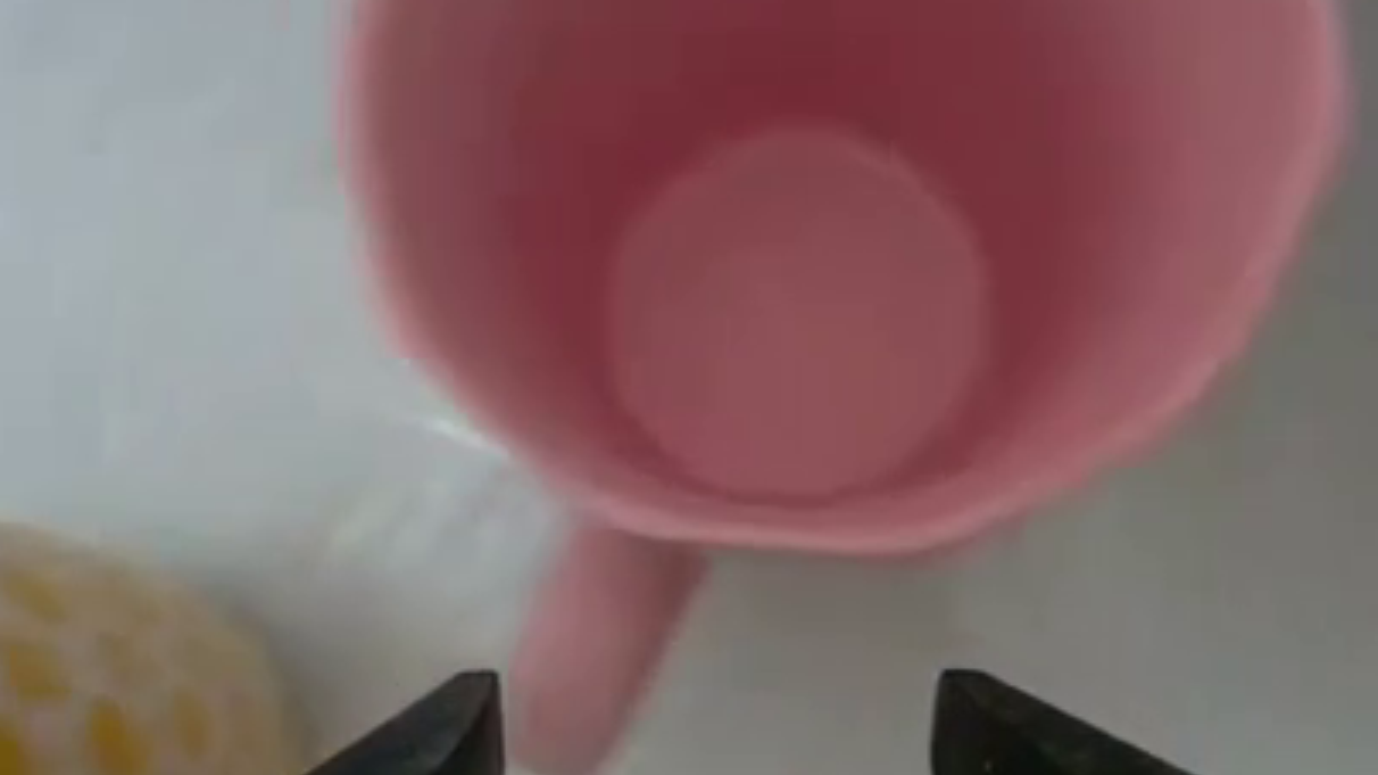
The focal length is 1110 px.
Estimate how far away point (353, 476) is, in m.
0.204
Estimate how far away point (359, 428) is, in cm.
20.4
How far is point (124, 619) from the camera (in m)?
0.146
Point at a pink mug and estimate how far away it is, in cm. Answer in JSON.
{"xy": [840, 192], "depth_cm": 18.2}
